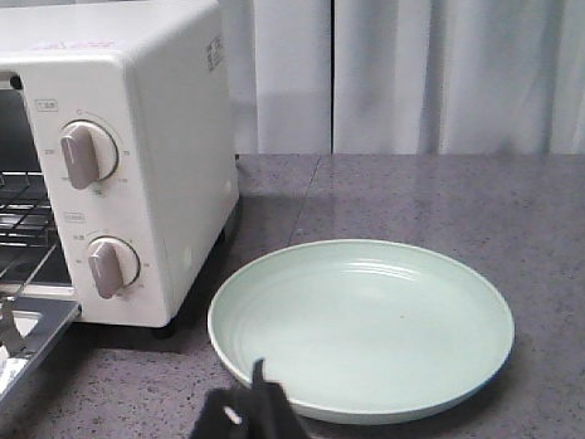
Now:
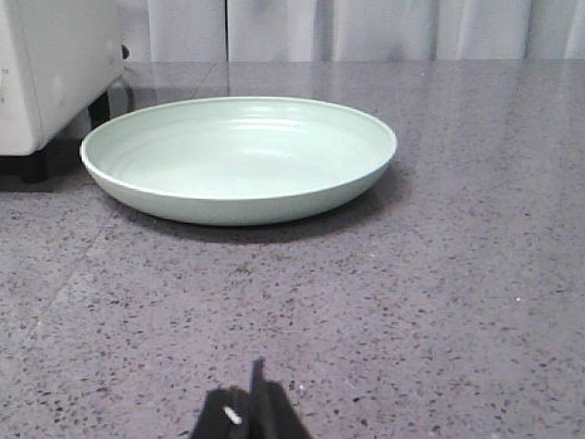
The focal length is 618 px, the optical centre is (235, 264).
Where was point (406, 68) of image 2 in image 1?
[518, 168]
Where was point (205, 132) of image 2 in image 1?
[318, 278]
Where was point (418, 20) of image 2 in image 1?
[531, 115]
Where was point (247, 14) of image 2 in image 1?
[353, 110]
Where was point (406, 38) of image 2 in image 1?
[518, 132]
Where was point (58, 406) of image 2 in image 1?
out of view
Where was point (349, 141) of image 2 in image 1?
[462, 302]
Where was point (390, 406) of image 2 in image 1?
out of view
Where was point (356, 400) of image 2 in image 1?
out of view
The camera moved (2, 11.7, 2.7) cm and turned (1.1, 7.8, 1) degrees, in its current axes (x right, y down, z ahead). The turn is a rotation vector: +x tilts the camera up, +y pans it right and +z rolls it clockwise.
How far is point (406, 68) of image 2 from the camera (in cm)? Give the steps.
In image 1: (518, 168)
Lens distortion: small
Without the rotation = (518, 168) rotated by (-1.1, -7.8, -1) degrees = (420, 181)
Shift in y = 181 - 68 = 113 px
Pixels from centre = 181 - 264 = -83 px
Depth = (focal length * move down - pixels from centre * move ahead) / shift = (618 * 11.7 - (-83) * 2.7) / 113 = (7230.6 - (-224.1)) / 113 = 7454.7 / 113 = 66.0 cm
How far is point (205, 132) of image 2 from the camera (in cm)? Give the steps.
In image 1: (318, 278)
Lens distortion: small
Without the rotation = (318, 278) rotated by (-1.1, -7.8, -1) degrees = (234, 289)
Shift in y = 289 - 132 = 157 px
Pixels from centre = 289 - 264 = 25 px
Depth = (focal length * move down - pixels from centre * move ahead) / shift = (618 * 11.7 - 25 * 2.7) / 157 = (7230.6 - 67.5) / 157 = 7163.1 / 157 = 45.6 cm
